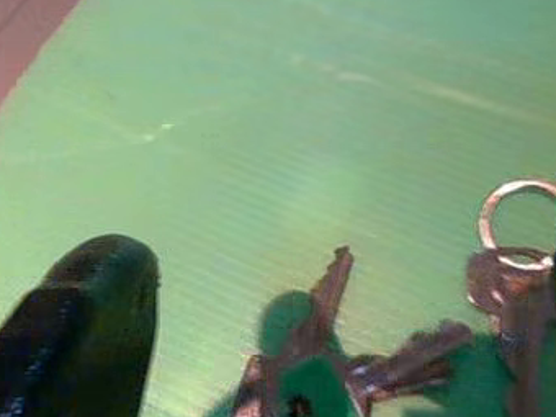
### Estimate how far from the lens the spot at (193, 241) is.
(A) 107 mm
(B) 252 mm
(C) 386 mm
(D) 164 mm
(D)

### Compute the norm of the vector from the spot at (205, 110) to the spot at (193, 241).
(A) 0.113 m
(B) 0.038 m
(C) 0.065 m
(B)

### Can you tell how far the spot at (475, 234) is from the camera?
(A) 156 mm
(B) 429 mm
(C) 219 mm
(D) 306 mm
(A)

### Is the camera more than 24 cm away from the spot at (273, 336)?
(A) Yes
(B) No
(B)

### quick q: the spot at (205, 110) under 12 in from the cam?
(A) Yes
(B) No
(A)

